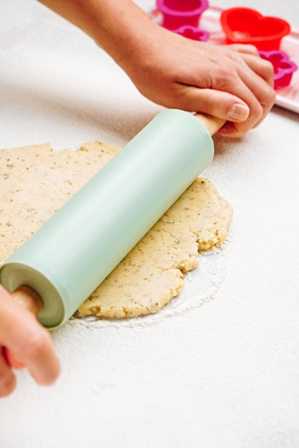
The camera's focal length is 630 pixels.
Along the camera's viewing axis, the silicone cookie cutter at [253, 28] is 25.6 inches out.
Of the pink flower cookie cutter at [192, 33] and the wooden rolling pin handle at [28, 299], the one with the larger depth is the pink flower cookie cutter.
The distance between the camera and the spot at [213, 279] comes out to 18.0 inches.
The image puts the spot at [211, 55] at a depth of 20.7 inches.
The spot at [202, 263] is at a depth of 18.4 inches.
